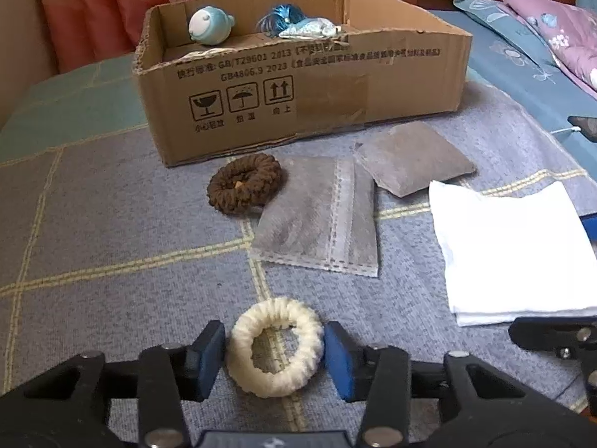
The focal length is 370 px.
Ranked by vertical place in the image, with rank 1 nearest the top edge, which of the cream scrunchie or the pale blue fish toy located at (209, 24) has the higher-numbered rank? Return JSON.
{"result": "the cream scrunchie"}

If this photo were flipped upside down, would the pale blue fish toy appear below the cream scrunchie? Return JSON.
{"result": "yes"}

